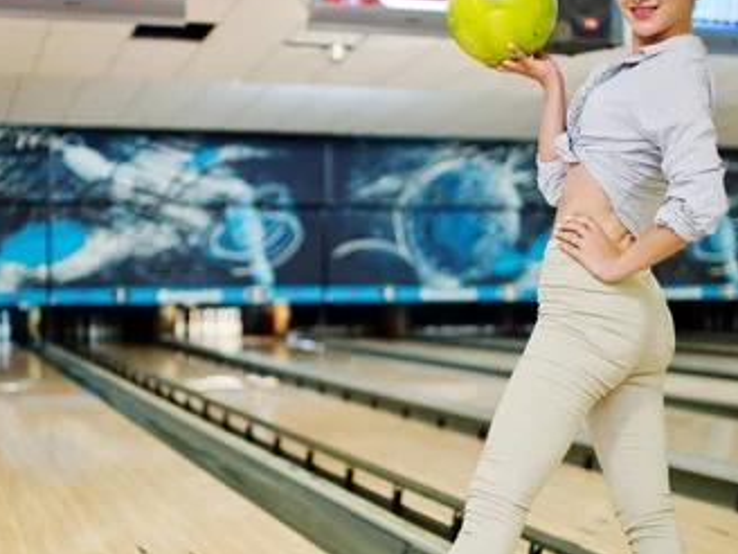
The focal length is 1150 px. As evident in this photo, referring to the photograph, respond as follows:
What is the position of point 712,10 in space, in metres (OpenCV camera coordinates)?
(1.32, -1.02, 4.54)

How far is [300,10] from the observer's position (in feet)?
18.7

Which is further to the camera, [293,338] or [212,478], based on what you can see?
[293,338]

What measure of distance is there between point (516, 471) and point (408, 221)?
9528mm

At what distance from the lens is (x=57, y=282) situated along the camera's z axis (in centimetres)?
986

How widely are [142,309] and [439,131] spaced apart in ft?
10.8

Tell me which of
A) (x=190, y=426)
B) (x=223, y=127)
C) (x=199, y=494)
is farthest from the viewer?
(x=223, y=127)

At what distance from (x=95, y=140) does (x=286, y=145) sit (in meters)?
1.74

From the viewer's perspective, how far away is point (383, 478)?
3669 mm

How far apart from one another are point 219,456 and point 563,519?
5.51ft

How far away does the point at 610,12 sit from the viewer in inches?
176

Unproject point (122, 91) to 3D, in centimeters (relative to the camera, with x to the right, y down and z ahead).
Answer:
(-171, -129, 793)

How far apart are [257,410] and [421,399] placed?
31.9 inches

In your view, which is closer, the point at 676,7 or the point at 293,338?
the point at 676,7

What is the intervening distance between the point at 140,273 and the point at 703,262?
5706mm

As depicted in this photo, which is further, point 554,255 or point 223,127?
point 223,127

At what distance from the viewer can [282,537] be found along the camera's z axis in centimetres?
304

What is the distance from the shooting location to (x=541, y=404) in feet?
5.05

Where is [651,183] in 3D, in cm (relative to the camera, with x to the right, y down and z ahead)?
(38, -13, 158)

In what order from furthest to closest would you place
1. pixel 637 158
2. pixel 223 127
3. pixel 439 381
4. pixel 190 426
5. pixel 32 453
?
pixel 223 127, pixel 439 381, pixel 190 426, pixel 32 453, pixel 637 158

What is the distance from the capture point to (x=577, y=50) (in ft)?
14.6

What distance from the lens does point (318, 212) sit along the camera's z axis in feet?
35.2

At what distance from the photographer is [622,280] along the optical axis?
152 centimetres
